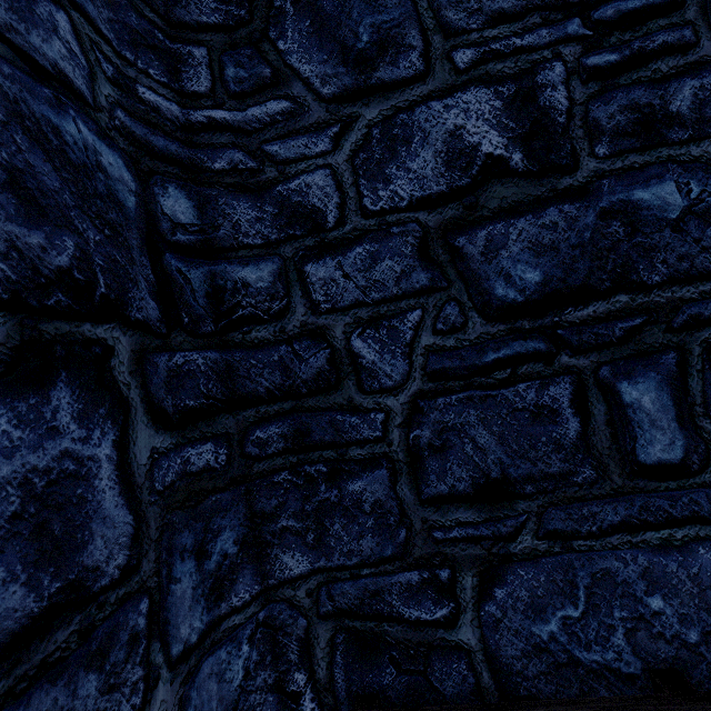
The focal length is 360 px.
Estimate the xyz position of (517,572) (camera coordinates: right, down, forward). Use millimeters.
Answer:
(764, 1026, 1680)

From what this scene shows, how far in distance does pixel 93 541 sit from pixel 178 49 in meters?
2.36

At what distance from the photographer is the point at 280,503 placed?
1.77 metres

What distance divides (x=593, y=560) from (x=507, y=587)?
1.35ft

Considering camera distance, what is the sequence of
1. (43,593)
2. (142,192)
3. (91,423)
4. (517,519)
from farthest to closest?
(517,519), (142,192), (91,423), (43,593)

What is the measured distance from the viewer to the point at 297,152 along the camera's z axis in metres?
1.91

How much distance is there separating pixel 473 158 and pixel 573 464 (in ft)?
5.15

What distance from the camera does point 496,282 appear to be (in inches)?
68.8

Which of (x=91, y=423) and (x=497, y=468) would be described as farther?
(x=497, y=468)

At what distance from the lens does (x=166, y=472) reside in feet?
4.51

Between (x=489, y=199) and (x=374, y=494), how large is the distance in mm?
1581

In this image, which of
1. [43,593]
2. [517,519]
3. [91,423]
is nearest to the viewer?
[43,593]

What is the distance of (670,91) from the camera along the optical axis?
5.52ft

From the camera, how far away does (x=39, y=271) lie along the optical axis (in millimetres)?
1028

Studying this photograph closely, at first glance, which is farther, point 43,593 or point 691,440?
point 691,440

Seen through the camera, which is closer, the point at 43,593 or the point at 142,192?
the point at 43,593

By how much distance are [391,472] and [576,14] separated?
8.00 ft

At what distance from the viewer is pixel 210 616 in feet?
4.78

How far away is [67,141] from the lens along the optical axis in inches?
48.1

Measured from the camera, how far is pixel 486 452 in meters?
1.72

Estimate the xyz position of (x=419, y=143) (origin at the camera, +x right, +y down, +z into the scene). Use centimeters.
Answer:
(33, -109, 183)

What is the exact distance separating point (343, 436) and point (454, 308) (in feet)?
2.79

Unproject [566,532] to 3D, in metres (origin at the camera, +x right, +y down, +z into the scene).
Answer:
(0.98, 0.83, 1.66)
